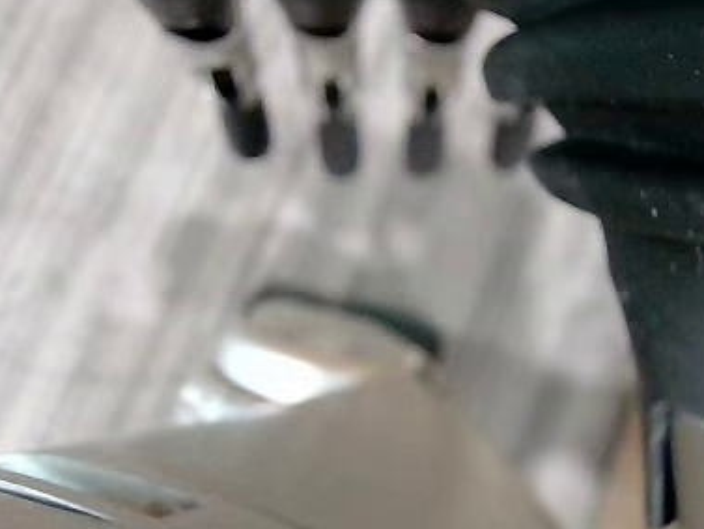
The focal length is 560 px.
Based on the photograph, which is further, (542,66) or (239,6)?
(239,6)

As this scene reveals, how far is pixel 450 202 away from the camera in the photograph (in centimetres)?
51.6

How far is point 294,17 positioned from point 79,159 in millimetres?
429

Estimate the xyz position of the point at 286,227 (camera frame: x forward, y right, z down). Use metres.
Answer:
(0.500, -0.057, -0.033)

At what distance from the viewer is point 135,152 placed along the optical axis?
49.0 cm

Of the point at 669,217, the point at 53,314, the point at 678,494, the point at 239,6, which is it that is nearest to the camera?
the point at 669,217

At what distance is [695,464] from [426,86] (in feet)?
0.364

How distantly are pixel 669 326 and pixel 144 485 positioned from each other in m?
0.092

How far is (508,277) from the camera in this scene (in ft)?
1.705

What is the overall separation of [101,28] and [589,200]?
1.713ft

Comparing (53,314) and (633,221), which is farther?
(53,314)

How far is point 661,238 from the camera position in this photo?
0.068m

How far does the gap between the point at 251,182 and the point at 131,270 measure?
12.7 cm

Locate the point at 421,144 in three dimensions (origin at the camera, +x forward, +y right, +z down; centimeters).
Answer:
(21.4, 2.6, -4.5)

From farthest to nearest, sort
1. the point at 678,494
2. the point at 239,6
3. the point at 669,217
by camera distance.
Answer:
the point at 239,6 → the point at 678,494 → the point at 669,217

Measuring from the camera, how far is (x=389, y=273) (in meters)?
0.508

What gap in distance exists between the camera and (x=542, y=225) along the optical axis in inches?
20.65

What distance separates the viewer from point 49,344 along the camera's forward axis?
48.0 centimetres

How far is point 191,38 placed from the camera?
0.122 meters

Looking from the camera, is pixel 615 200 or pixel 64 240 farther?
pixel 64 240

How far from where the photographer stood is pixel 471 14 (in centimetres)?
11.8

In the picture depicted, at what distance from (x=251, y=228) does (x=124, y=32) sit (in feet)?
0.652

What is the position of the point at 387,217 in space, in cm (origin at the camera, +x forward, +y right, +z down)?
(50.9, 3.3, -4.2)
